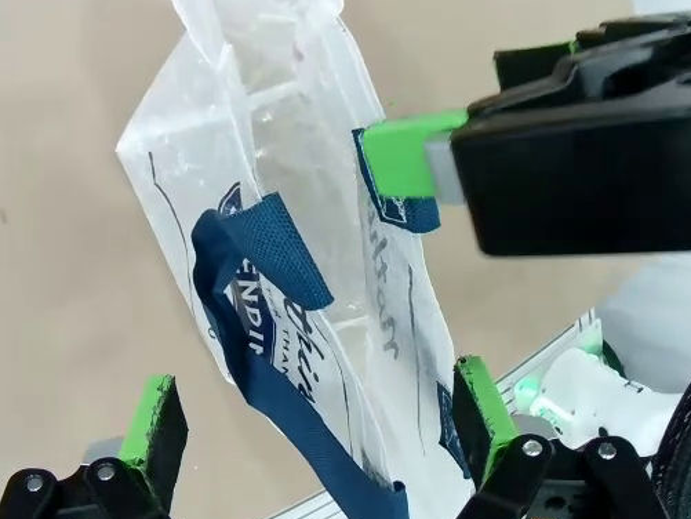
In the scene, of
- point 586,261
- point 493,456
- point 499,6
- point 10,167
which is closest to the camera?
point 493,456

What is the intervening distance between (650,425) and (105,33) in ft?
2.76

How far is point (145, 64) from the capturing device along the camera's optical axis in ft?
1.21

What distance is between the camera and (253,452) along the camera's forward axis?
1.573 ft

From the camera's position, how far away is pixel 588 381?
742 mm

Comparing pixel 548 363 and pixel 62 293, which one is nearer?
pixel 62 293

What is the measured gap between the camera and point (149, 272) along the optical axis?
16.01 inches

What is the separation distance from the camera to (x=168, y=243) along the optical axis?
40.6cm

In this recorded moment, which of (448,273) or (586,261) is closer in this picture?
(448,273)

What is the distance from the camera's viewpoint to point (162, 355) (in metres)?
0.42

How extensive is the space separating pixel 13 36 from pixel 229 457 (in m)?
0.44

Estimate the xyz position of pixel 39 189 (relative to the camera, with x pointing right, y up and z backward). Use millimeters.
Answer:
(-252, 58, -354)

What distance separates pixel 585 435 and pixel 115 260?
0.74m

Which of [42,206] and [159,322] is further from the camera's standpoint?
[159,322]

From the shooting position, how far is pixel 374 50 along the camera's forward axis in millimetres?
445

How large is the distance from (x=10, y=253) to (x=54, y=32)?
188 mm

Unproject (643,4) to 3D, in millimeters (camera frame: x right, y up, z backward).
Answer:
(453, 387, -590)

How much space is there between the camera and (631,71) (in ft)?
0.32

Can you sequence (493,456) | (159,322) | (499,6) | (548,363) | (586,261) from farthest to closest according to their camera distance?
1. (548,363)
2. (586,261)
3. (499,6)
4. (159,322)
5. (493,456)

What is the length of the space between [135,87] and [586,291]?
59.4cm

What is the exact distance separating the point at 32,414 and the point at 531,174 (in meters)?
0.46

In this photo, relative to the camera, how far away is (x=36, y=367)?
37.9 centimetres

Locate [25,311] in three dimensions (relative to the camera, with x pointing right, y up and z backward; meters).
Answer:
(-0.276, -0.044, -0.367)
